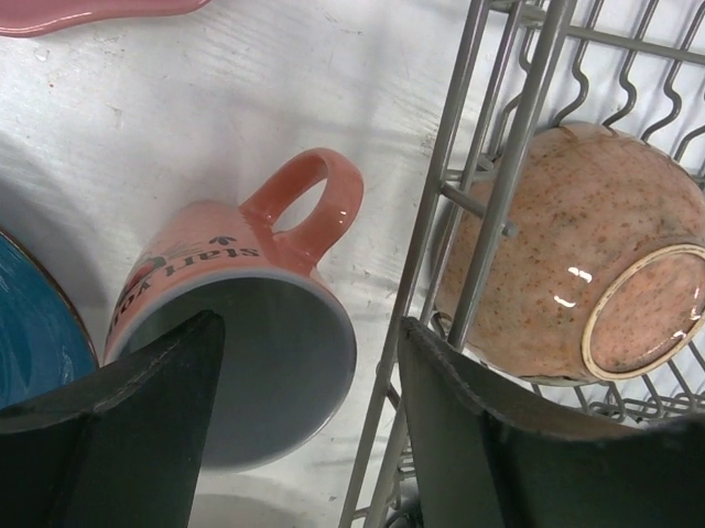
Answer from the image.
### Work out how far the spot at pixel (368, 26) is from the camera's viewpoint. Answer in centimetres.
~18.3 centimetres

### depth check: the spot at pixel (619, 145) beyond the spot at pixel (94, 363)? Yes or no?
Yes

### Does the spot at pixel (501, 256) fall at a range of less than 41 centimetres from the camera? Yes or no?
Yes

